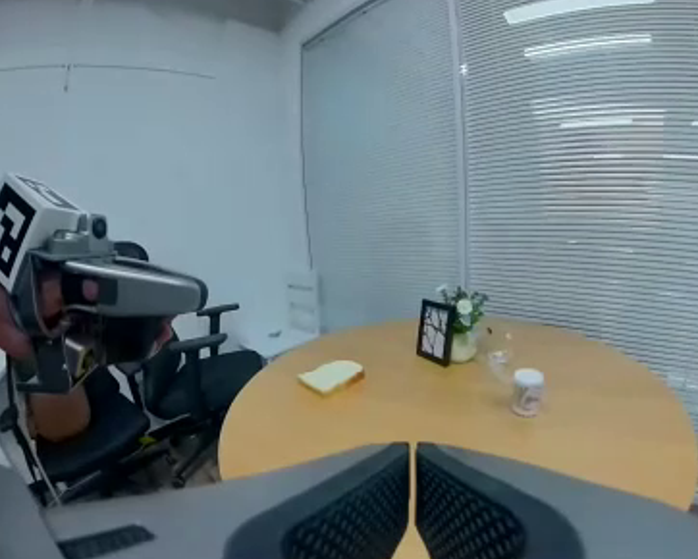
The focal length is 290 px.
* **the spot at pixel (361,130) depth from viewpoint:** 149.1 cm
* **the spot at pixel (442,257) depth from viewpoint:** 125.3 cm
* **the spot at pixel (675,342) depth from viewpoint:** 57.8 cm
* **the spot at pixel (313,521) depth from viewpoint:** 6.0 cm
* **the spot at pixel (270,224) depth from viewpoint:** 197.2 cm
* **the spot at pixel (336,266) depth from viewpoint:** 179.0 cm
